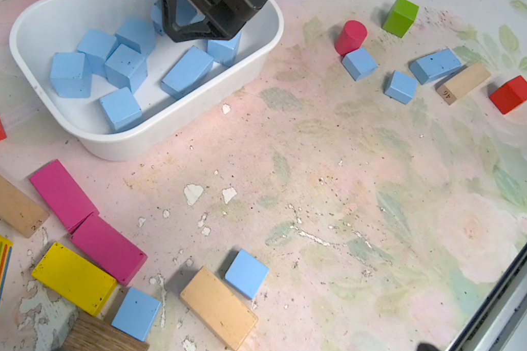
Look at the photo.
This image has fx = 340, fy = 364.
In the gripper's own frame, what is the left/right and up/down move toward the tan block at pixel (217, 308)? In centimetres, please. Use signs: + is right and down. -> (-1.8, 13.3)
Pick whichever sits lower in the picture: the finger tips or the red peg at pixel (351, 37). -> the finger tips
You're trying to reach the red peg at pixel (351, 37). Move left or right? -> right
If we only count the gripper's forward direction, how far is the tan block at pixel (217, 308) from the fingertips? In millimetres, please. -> 127
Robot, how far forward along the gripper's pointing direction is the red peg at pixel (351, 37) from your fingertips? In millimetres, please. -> 364
